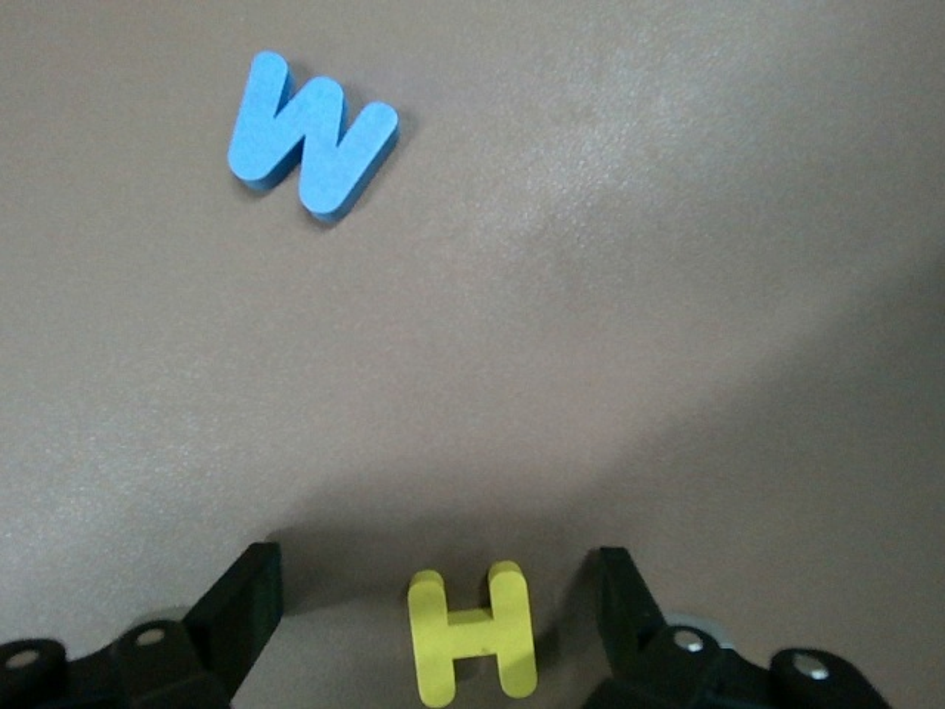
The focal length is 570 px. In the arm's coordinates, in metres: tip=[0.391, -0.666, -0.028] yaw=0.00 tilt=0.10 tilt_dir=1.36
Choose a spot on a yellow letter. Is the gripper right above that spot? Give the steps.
Yellow letter: at (496, 631)
Going straight down, the gripper lands at: (441, 577)
Error right in the picture ≈ 0.015 m
Error up in the picture ≈ -0.003 m
Picture right, in the arm's axes = (cos(yaw), sin(yaw)) = (cos(0.00), sin(0.00)) = (1.000, 0.000)
Picture up, in the arm's axes = (-sin(yaw), cos(yaw)) = (0.000, 1.000)
Move = error right × picture right + error up × picture up = 0.015 × (1.000, 0.000) + (-0.003) × (0.000, 1.000) = (0.015, -0.003) m
New position = tip + move = (0.391, -0.666) + (0.015, -0.003) = (0.406, -0.669) m
Length of the move = √(0.015² + (-0.003)²) = 0.015 m
Lined up (within 0.02 m)? 0.015 < 0.02, so yes
